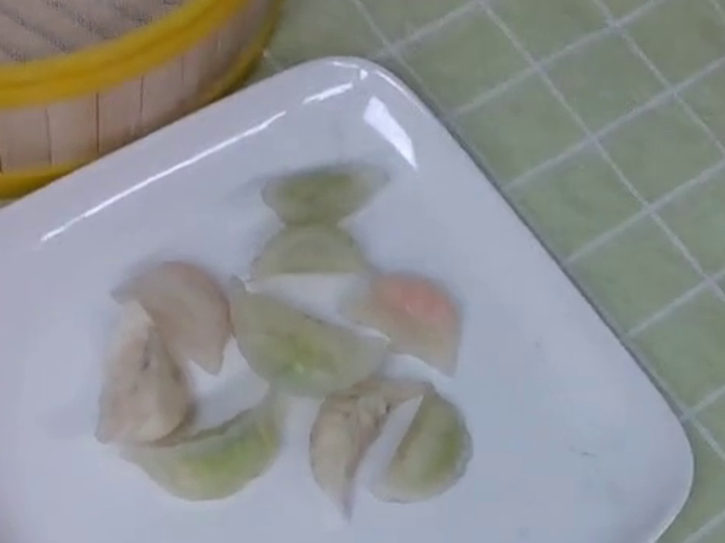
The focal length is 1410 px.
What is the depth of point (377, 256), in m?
0.549
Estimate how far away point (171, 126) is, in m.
0.535
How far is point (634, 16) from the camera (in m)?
0.625
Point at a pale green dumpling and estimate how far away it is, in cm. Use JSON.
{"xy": [206, 463], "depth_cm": 49.6}
